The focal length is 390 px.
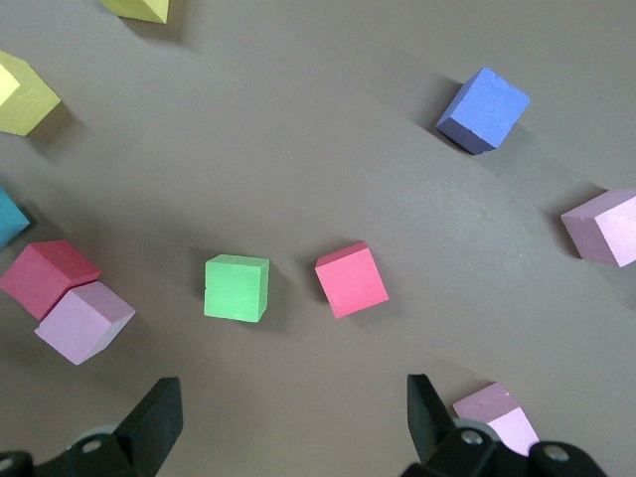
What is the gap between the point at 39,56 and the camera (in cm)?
44.8

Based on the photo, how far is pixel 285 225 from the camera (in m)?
0.456

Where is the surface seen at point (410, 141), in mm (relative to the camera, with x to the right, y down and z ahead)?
(104, -113, 442)

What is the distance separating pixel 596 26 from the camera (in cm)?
42.3

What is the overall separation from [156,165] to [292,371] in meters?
0.298

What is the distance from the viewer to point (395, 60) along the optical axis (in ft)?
1.424

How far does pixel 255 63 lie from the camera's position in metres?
0.440

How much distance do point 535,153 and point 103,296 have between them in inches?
20.75

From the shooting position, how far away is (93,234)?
1.528 feet

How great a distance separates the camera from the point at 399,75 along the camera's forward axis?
0.435m

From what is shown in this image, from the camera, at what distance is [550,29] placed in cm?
42.5

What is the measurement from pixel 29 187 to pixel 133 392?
0.929 feet

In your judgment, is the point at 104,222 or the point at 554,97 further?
the point at 104,222

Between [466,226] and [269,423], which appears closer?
[466,226]

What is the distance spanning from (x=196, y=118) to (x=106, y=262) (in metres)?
0.207

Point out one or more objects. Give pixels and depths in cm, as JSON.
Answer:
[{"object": "green block", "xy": [237, 288], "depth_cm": 40.3}]

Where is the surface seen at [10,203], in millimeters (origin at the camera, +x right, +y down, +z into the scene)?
(-369, -44, 453)
